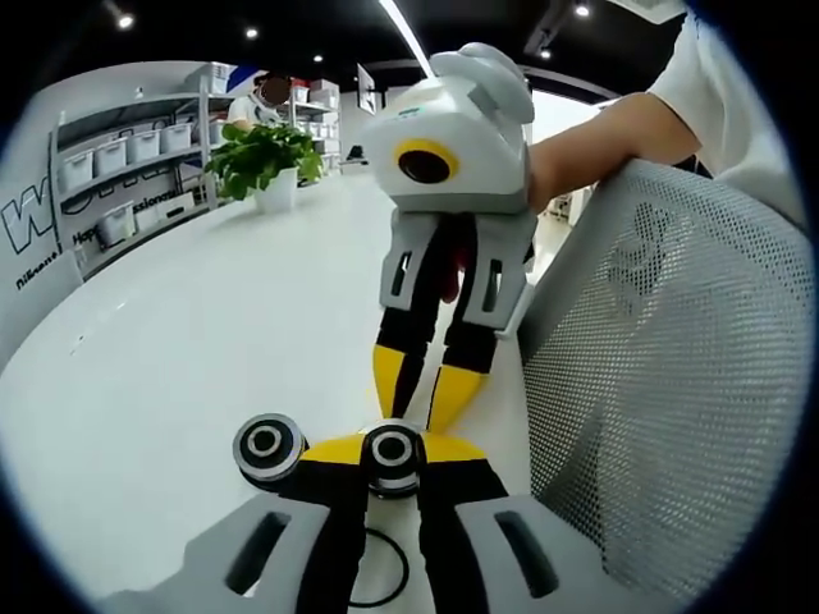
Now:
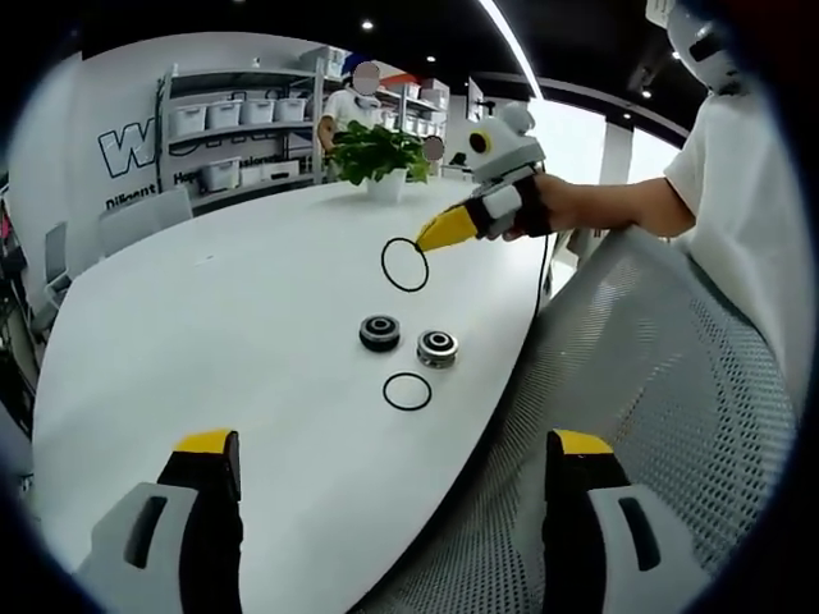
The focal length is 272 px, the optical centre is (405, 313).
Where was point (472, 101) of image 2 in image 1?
[363, 89]
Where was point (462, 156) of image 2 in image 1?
[359, 149]
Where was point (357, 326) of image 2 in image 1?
[236, 438]
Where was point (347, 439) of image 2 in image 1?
out of view
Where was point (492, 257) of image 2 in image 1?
hidden
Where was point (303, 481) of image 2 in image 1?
out of view
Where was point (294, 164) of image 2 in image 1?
[188, 196]
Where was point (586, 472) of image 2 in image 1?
on the gripper
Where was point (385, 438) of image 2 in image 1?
out of view
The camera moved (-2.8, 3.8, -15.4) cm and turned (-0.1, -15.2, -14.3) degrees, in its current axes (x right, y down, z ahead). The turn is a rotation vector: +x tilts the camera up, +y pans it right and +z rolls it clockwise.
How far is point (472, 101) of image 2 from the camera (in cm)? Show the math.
Same point in image 1: (363, 89)
Lens distortion: too large to triangulate
Depth ~ 158.0 cm
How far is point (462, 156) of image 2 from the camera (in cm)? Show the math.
Same point in image 1: (359, 149)
Lens distortion: too large to triangulate
Depth ~ 196.2 cm
